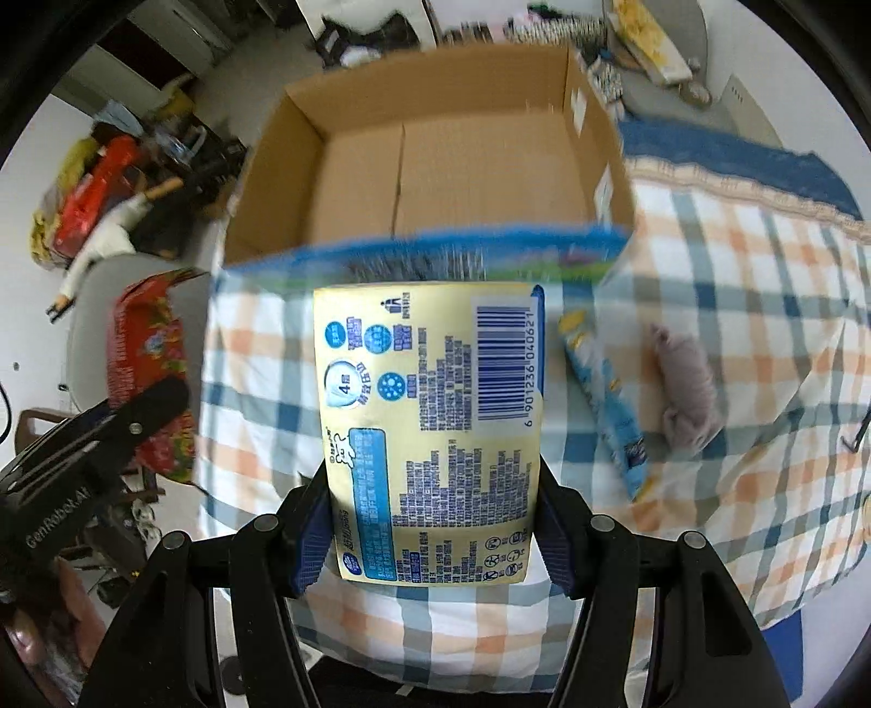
- If the left and right halves of the photo were swapped, would the part of the blue snack bag located at (605,403) end up in the right half?
- no
- Using clock directions with 12 straight ahead, is the blue snack bag located at (605,403) nearer 3 o'clock or 9 o'clock for someone in front of the camera facing it?
- 9 o'clock
